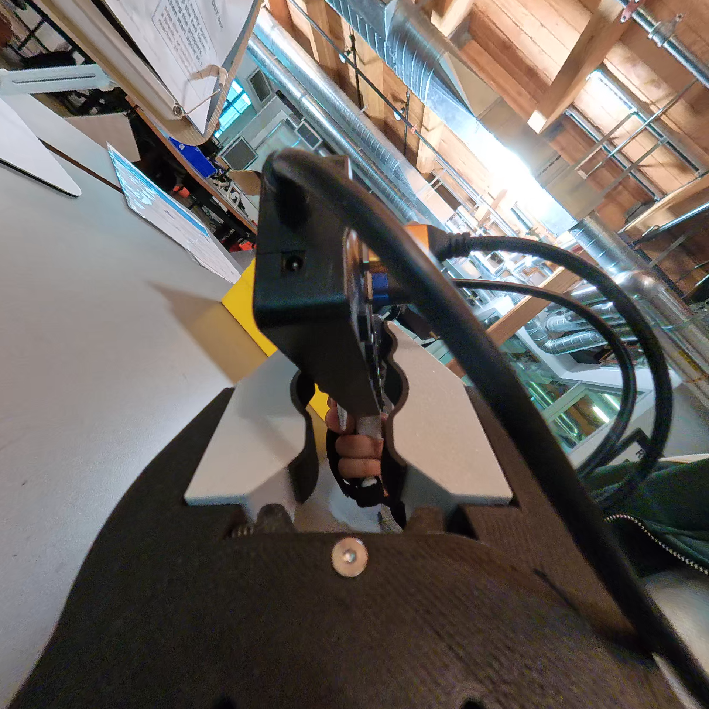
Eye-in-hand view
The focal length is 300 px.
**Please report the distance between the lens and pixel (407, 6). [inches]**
Around 92.3 inches.

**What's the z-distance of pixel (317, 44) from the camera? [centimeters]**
466.9 centimeters from the camera.

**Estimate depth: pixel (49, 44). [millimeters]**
Pixel (49, 44) sits about 3403 millimeters away.

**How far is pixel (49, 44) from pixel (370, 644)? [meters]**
6.030 meters or so.

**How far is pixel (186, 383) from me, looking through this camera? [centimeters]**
Pixel (186, 383) sits about 24.2 centimeters away.

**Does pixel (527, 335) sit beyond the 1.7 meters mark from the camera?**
Yes

